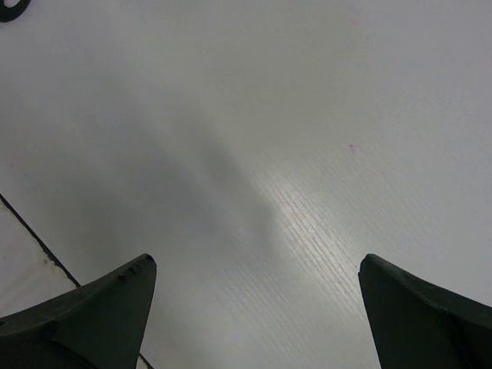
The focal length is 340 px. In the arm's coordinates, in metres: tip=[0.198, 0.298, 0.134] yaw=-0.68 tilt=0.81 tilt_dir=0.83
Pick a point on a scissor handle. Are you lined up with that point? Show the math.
Scissor handle: pixel (3, 15)
Going straight down, the gripper lands at: (247, 230)
Offset right in the image ≈ -0.196 m
Offset up in the image ≈ 0.177 m
Image right, in the arm's axes = (cos(yaw), sin(yaw)) = (cos(-0.68), sin(-0.68)) = (0.778, -0.629)
Image up, in the arm's axes = (-sin(yaw), cos(yaw)) = (0.629, 0.778)
Move = offset right × image right + offset up × image up = -0.196 × (0.778, -0.629) + 0.177 × (0.629, 0.778) = (-0.041, 0.261) m
New position = tip + move = (0.198, 0.298) + (-0.041, 0.261) = (0.157, 0.559) m
Length of the move = √((-0.041)² + 0.261²) = 0.264 m
Lined up (within 0.02 m)? 0.264 ≥ 0.02, so no
